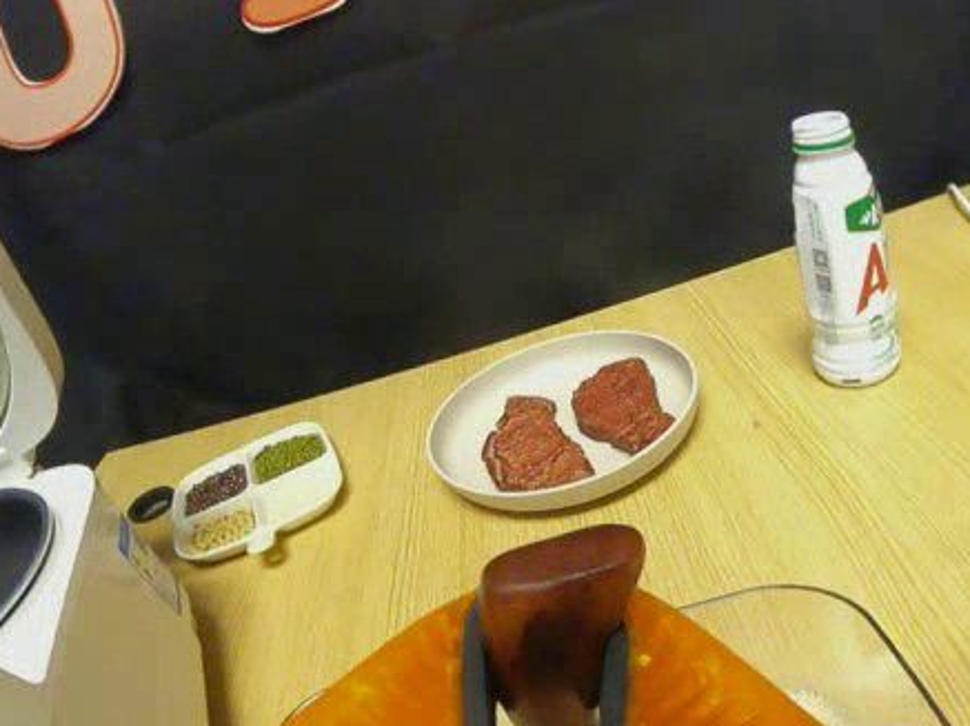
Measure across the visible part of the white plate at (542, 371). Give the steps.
Actual span ≈ 20.3 cm
Edge pixels: (432, 462), (698, 383)
Span in the image = √((698 - 432)² + (462 - 383)²) = 277 px
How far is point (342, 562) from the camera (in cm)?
43.6
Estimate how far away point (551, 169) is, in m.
0.718
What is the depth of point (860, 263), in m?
0.413
